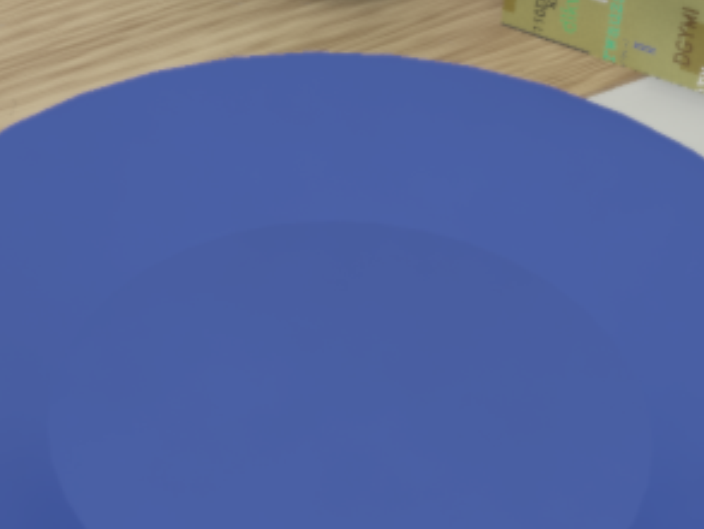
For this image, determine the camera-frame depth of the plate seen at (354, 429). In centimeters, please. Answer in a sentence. Its depth is about 57.6 centimetres.
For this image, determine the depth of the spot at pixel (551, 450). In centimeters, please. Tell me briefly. Around 57.5 centimetres.
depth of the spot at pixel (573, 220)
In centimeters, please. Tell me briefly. Depth: 62.6 centimetres.
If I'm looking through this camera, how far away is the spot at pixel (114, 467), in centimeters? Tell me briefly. Somewhere near 56.3 centimetres.
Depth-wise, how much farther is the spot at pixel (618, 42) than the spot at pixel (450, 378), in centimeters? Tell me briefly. 9.5 centimetres, approximately.
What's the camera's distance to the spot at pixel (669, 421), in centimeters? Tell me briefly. Roughly 58.2 centimetres from the viewpoint.
